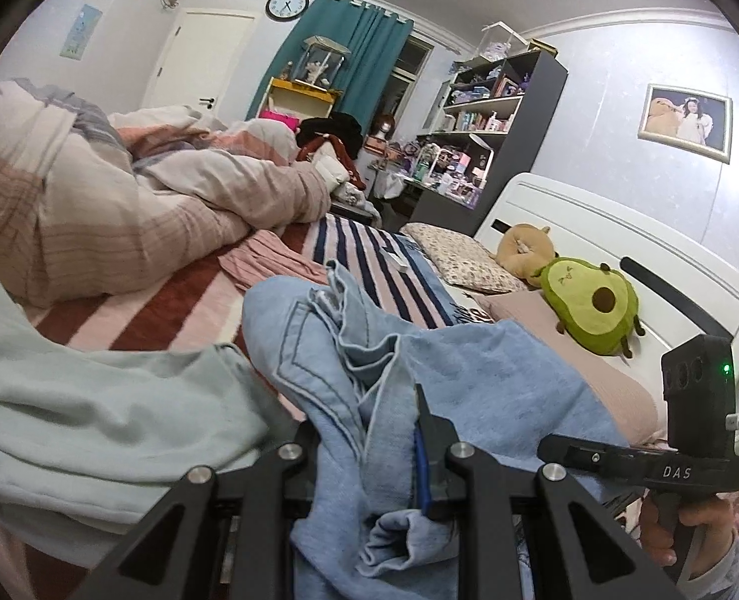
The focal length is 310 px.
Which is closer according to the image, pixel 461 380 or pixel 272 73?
pixel 461 380

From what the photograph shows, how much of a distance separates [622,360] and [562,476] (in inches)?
38.03

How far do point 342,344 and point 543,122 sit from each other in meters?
2.04

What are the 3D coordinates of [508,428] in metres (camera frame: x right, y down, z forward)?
(0.085, 0.078, 0.161)

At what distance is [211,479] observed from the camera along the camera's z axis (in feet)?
0.20

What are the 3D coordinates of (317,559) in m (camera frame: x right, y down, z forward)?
(-0.015, 0.070, 0.059)

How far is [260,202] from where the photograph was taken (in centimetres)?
68.4

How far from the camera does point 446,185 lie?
1.60 metres

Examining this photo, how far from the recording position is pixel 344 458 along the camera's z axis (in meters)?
0.08

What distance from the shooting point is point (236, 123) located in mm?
669

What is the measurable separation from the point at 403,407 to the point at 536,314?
2.866ft

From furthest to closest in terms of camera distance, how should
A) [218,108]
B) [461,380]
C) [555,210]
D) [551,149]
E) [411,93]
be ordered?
[411,93] > [218,108] > [551,149] > [555,210] > [461,380]

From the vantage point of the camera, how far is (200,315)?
0.41m

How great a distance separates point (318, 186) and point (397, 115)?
2423 mm

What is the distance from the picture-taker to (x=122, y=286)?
0.34m

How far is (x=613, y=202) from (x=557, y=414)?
48.37 inches

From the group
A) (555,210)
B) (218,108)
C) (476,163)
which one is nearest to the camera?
(555,210)

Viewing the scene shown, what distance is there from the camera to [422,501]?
70mm

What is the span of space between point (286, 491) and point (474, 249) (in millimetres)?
1536

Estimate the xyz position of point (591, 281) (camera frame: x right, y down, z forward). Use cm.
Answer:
(70.2, -6.6, 78.1)

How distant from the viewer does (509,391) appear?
7.20 inches

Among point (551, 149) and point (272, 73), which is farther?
point (272, 73)
